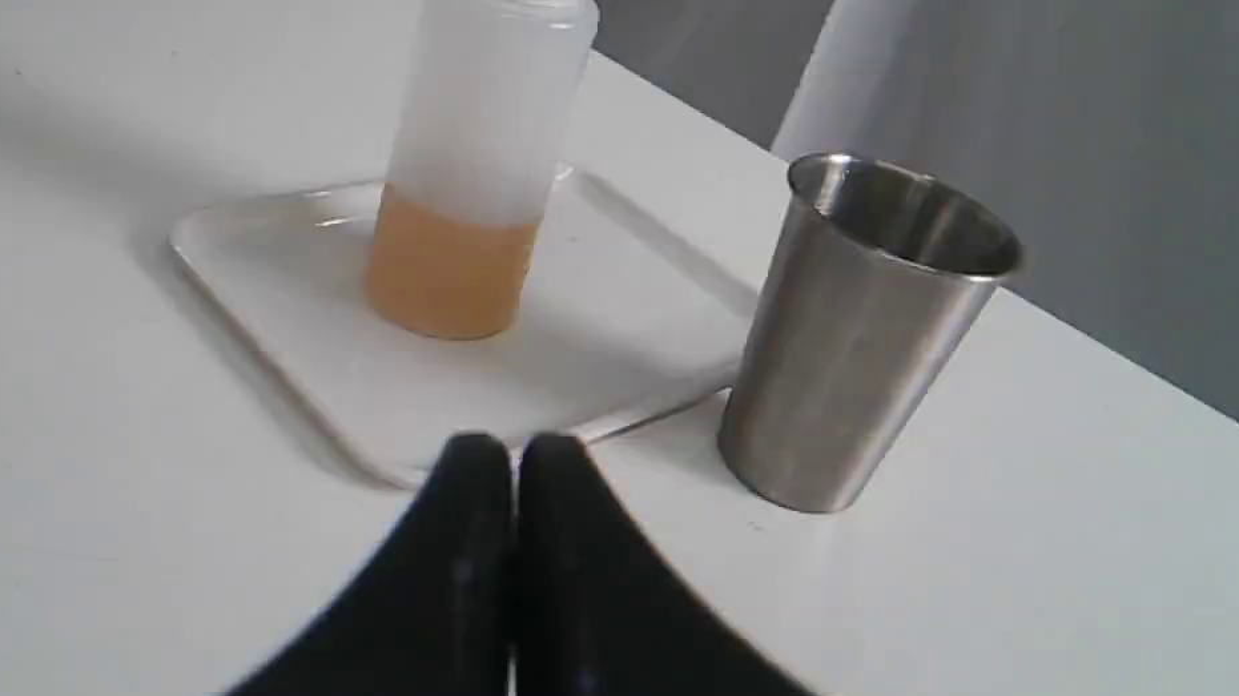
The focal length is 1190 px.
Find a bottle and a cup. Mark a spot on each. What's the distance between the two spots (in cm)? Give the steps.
Bottle: at (482, 111), depth ≈ 46.4 cm
Cup: at (860, 332), depth ≈ 43.6 cm
Gap across the image ≈ 16.2 cm
Depth gap = 46.4 - 43.6 = 2.8 cm
Distance = √(gap across the image² + depth gap²) = √(16.2² + 2.8²) = 16.4 cm
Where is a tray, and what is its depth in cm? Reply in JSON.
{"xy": [634, 326], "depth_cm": 57.8}
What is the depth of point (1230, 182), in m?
1.007
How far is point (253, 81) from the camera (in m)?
0.686
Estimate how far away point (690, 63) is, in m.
1.564
